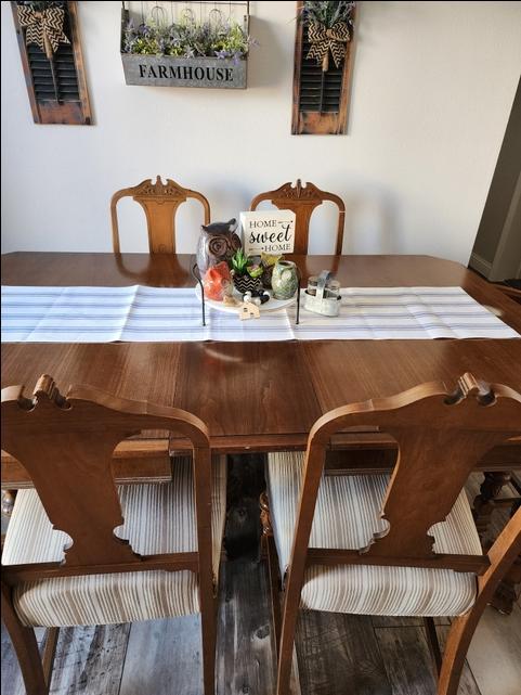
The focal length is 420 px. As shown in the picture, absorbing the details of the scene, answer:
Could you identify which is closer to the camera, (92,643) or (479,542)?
(479,542)

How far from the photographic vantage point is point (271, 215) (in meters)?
1.15

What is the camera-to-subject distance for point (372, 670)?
3.41 feet

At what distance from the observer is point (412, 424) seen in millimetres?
560

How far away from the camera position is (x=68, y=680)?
995mm

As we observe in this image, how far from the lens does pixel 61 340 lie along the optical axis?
3.18 ft

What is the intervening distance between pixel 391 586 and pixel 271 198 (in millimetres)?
1246

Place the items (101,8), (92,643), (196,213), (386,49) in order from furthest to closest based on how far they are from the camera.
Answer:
(196,213) → (386,49) → (92,643) → (101,8)

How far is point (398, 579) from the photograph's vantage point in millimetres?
786

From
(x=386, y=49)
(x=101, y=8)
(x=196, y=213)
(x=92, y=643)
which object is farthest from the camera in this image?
(x=196, y=213)

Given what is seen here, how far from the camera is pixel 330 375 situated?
907 millimetres

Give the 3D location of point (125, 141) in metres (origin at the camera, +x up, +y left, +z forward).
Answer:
(0.79, 0.52, 1.61)

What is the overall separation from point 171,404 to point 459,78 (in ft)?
5.23

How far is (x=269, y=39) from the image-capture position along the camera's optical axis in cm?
148

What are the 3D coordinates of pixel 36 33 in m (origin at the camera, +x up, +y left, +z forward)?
(0.96, 0.69, 1.29)

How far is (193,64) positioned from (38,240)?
3.00 ft

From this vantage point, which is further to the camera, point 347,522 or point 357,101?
point 357,101

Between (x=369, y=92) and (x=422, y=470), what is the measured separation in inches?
59.3

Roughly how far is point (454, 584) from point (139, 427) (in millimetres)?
664

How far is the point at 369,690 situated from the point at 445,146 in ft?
6.06

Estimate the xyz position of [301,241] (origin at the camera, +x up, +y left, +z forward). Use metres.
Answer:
(0.40, -0.16, 1.59)

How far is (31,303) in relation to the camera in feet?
3.61
